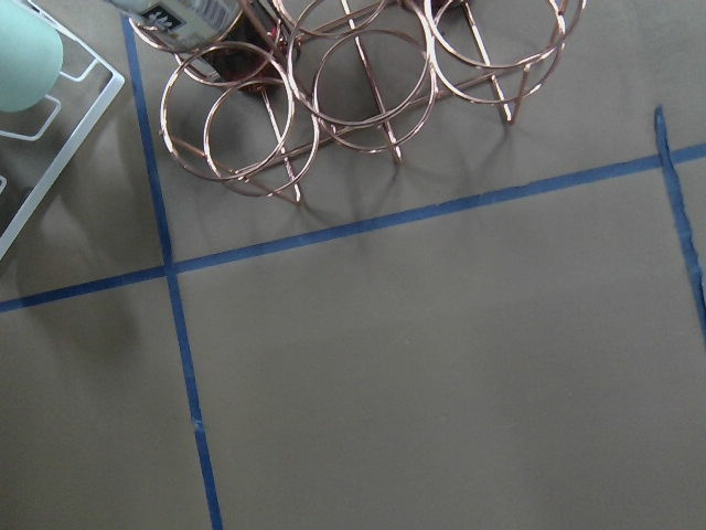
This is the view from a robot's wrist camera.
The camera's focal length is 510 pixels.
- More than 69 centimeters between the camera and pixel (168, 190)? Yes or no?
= No.
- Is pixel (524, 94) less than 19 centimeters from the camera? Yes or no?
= No.
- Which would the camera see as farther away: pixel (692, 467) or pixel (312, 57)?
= pixel (312, 57)
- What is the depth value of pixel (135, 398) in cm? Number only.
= 44.6
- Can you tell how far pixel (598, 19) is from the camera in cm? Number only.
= 38.2
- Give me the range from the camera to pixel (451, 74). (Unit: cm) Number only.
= 40.2
